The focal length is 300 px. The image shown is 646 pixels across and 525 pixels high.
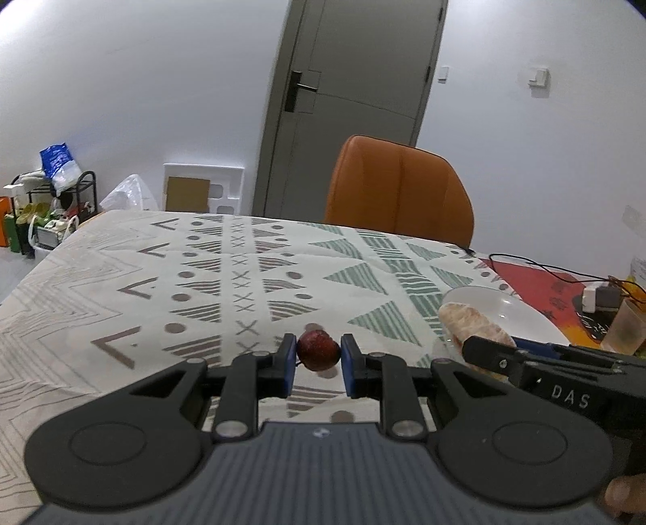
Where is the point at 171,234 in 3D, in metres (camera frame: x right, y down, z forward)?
(-0.211, -0.050, 0.387)

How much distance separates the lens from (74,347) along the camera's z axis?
181mm

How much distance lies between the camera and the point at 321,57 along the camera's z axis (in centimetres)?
131.4

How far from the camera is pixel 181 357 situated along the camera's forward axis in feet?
0.707

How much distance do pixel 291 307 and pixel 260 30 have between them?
1.581 metres

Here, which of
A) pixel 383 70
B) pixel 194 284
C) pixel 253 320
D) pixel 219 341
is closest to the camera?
pixel 219 341

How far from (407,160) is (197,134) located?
117.0cm

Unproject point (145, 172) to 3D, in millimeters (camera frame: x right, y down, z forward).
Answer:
(-991, -550, 1428)

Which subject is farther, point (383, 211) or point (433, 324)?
point (383, 211)

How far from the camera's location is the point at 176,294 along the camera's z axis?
275 mm

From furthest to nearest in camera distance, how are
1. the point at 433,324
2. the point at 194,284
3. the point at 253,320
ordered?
the point at 433,324
the point at 194,284
the point at 253,320

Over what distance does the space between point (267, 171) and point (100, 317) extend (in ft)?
4.909

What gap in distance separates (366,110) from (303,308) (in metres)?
1.558

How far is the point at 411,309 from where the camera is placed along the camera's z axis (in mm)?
344

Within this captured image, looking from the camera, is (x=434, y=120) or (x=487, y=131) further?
(x=434, y=120)

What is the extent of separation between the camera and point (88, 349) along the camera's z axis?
186 mm

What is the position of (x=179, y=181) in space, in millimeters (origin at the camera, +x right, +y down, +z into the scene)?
(-765, -479, 1457)

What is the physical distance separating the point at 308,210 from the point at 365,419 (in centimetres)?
161.8

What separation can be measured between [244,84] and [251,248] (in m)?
1.358

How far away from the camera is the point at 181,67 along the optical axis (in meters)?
1.190

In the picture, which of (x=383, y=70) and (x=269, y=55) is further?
(x=383, y=70)

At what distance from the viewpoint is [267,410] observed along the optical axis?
0.196 metres

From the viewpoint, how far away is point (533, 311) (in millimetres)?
330
